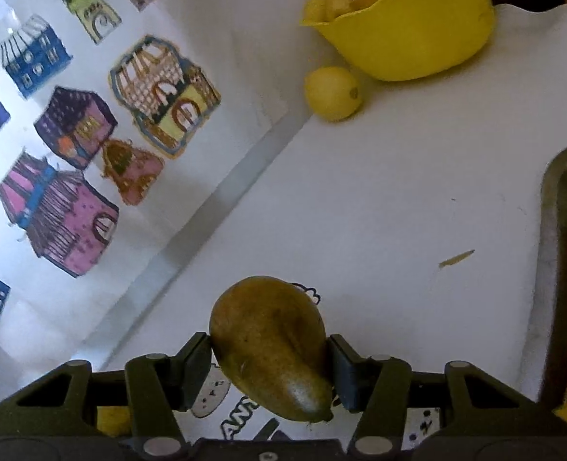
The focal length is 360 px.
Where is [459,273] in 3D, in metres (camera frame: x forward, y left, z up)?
(0.183, -0.098, -0.023)

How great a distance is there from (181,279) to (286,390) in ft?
0.793

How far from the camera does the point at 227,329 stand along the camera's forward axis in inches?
5.04

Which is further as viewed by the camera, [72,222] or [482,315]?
[72,222]

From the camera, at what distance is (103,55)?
0.862ft

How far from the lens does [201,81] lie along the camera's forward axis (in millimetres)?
330

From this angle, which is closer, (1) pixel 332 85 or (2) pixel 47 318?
(2) pixel 47 318

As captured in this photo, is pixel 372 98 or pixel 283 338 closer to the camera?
pixel 283 338

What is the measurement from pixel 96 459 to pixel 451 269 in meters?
0.192

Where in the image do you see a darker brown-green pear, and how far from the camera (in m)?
(272,348), 0.120 m

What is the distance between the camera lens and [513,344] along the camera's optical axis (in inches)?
5.47

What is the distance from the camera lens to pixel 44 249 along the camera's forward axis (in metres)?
0.248

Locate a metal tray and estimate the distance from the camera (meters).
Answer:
[554, 192], 0.162 meters

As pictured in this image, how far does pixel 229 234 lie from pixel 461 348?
24.0 cm

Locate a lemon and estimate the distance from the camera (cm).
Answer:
(332, 93), 33.7 cm

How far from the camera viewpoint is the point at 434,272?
19.4 cm

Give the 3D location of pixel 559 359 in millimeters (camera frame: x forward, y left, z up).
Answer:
(114, -120, -53)

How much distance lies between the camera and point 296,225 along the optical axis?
0.297 metres

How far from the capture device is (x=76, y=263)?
0.875ft

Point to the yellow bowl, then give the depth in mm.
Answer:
(409, 38), 269 mm

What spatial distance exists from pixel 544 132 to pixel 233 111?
288 millimetres
